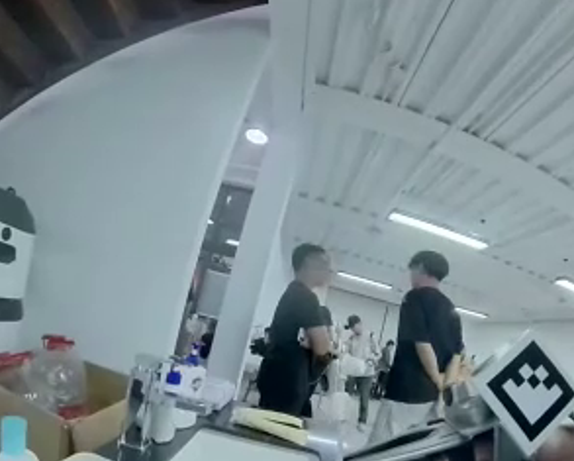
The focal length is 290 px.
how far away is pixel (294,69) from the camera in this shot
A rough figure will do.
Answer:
Approximately 2.0 m.
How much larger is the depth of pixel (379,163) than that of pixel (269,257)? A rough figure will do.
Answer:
Approximately 0.9 m.
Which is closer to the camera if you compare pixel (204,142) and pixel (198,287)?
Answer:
Pixel (204,142).
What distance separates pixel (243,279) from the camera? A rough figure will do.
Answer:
Approximately 2.1 m.
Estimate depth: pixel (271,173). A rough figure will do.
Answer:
Approximately 2.4 m.
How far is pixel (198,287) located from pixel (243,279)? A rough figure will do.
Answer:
Approximately 2.2 m.
